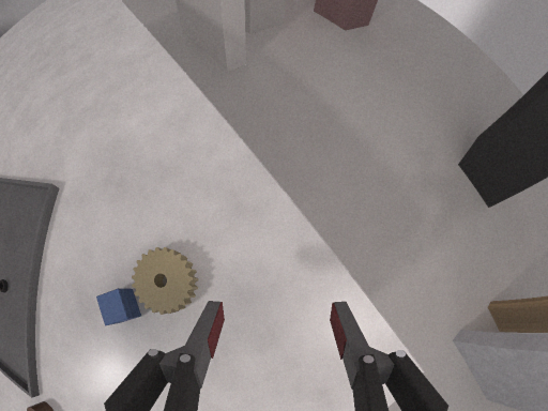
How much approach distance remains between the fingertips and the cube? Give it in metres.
0.031 meters.
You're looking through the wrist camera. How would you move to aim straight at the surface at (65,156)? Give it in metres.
0.289 meters to the left / 0.100 meters up.
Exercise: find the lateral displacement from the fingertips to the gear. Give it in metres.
0.108 meters to the left.
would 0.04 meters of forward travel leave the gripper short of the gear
Yes.
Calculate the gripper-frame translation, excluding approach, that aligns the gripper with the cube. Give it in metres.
0.138 meters to the left / 0.035 meters down.
